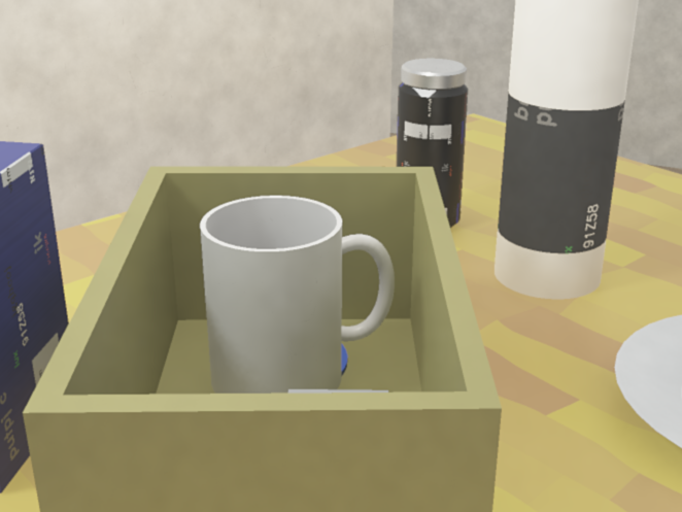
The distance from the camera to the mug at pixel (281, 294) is 548 mm.
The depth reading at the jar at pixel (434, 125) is 803 mm.
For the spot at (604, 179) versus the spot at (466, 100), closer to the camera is the spot at (604, 179).
